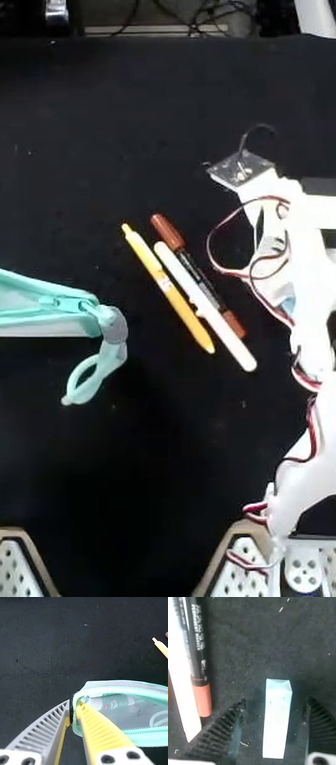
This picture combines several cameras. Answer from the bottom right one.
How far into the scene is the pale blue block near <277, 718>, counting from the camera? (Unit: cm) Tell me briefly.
The z-distance from the camera to the pale blue block near <277, 718> is 12.2 cm.

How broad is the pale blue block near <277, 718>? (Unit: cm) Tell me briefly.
For the pale blue block near <277, 718>, the width is 1.6 cm.

